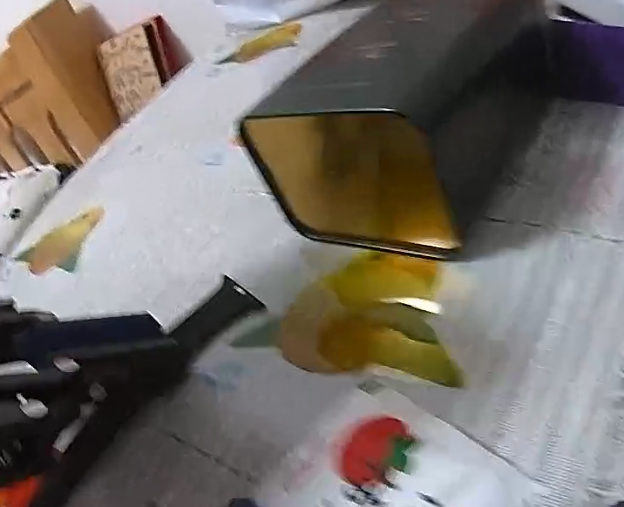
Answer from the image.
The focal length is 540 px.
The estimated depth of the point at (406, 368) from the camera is 6.3 inches.
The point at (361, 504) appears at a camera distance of 5.2 inches.
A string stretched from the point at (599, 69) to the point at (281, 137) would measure 5.7 inches.
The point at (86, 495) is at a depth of 7.0 inches.
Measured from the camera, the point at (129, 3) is 32.0 inches away.
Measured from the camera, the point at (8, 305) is 7.8 inches away.
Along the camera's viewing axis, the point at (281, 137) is 7.4 inches out.
